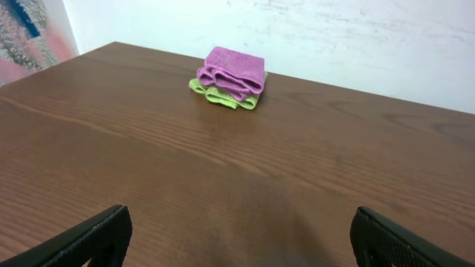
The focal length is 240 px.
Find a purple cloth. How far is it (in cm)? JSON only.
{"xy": [233, 73], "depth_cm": 41.8}
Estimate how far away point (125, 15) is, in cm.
69.6
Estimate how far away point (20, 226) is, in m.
0.24
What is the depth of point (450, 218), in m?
0.30
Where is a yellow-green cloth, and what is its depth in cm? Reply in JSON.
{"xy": [217, 96], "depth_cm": 44.2}
